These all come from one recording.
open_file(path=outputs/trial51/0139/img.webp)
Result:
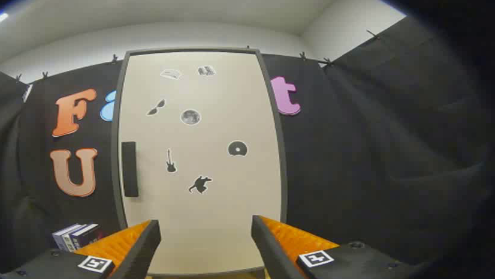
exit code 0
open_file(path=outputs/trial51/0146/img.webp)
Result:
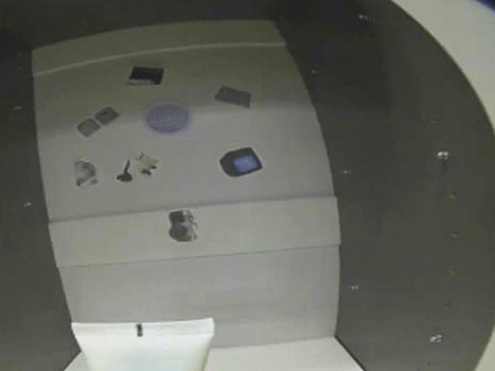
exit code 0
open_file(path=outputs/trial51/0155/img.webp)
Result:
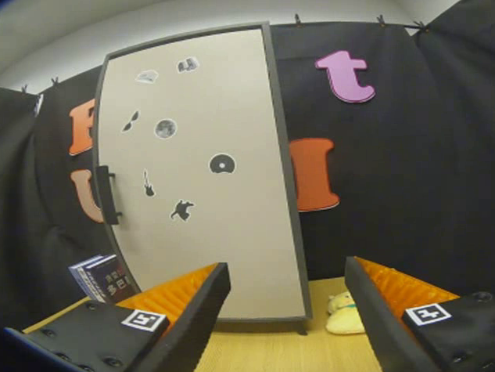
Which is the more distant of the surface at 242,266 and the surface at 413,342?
The surface at 242,266 is the farther one.
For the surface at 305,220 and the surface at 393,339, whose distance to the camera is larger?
I think the surface at 305,220.
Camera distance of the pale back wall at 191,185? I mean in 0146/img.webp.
I'd estimate 17.2 inches.
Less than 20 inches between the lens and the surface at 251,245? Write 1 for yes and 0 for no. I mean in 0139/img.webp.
1
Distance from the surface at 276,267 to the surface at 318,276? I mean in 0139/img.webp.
Somewhere around 1.1 inches.
